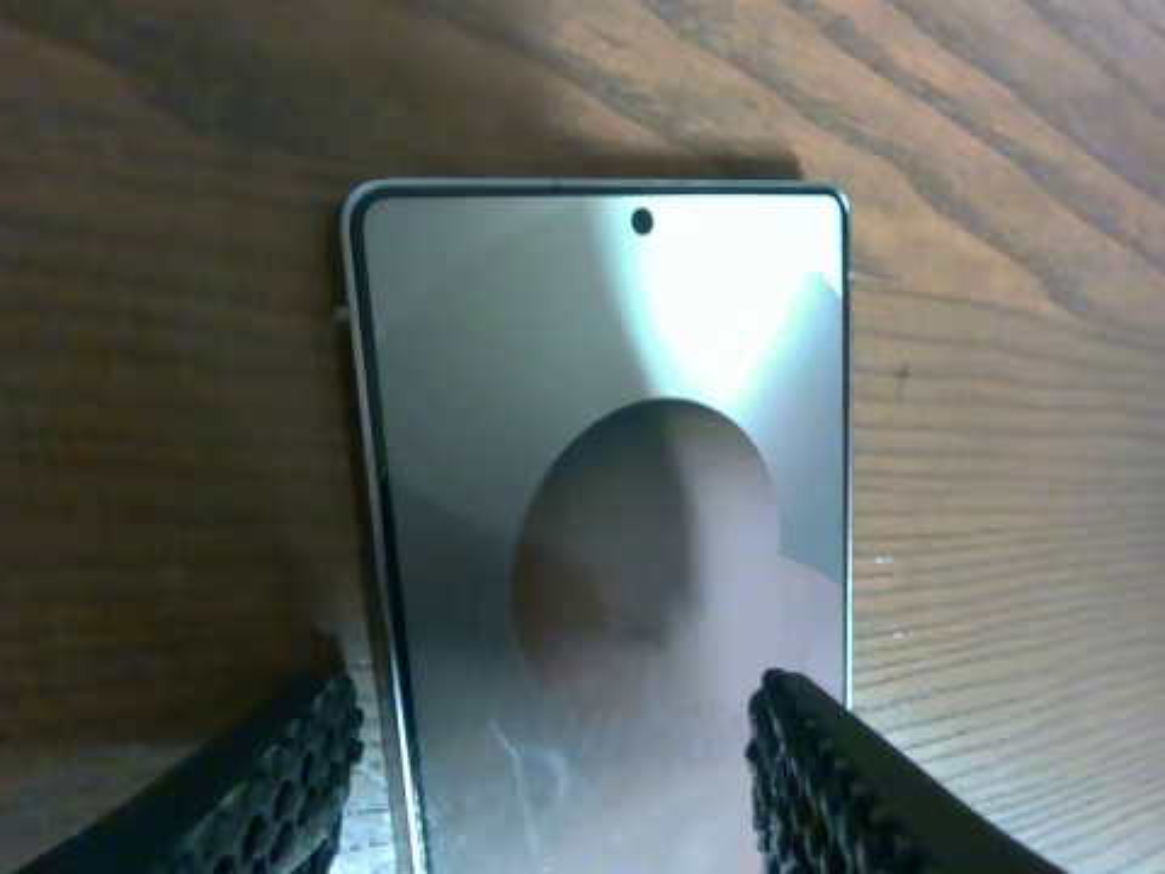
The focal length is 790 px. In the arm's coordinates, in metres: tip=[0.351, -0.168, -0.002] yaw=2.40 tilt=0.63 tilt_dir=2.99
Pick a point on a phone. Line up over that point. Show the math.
Phone: at (600, 324)
Going straight down, the gripper lands at: (506, 689)
Error right in the picture ~ 0.013 m
Error up in the picture ~ 0.048 m
Picture right, in the arm's axes = (cos(yaw), sin(yaw)) = (cos(2.40), sin(2.40)) = (-0.737, 0.675)
Picture up, in the arm's axes = (-sin(yaw), cos(yaw)) = (-0.675, -0.737)
Move = error right * picture right + error up * picture up = 0.013 * (-0.737, 0.675) + 0.048 * (-0.675, -0.737) = (-0.042, -0.027) m
New position = tip + move = (0.351, -0.168) + (-0.042, -0.027) = (0.309, -0.195) m
Length of the move = sqrt((-0.042)**2 + (-0.027)**2) = 0.050 m
Lined up before moving (within 0.02 m)? 0.050 >= 0.02, so no
